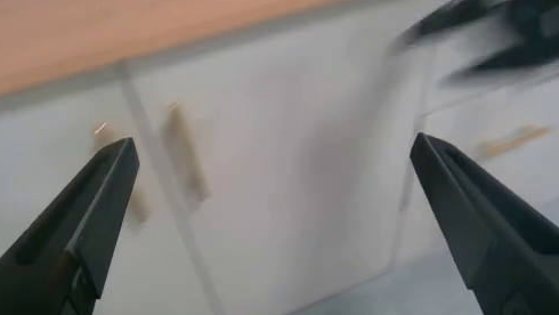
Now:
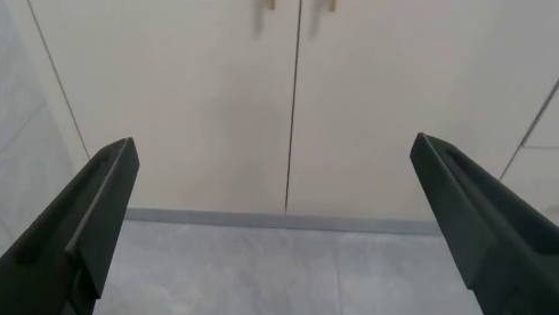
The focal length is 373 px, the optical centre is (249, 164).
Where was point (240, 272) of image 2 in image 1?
out of view
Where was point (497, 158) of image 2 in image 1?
[377, 222]
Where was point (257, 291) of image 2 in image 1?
out of view
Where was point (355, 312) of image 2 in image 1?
out of view
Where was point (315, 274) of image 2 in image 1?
out of view
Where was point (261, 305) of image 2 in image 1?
out of view
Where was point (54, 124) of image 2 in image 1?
out of view
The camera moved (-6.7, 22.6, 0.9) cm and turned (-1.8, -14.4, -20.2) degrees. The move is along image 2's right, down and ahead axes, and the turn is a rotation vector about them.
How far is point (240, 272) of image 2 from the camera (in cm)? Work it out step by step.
Match in image 1: out of view, so can't triangulate
Depth by eye ~ 81.4 cm
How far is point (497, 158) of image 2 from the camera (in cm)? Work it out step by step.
Match in image 1: (377, 222)
Lens distortion: small
Corrected for the turn = (377, 222) rotated by (1.8, 14.4, 20.2) degrees = (460, 279)
Parallax in y = 279 - 158 = 121 px
Pixels from centre = 279 - 164 = 115 px
Depth = (focal length * move down - pixels from centre * move ahead) / parallax = (373 * 22.6 - 115 * 0.9) / 121 = (8429.8 - 103.5) / 121 = 8326.3 / 121 = 68.8 cm
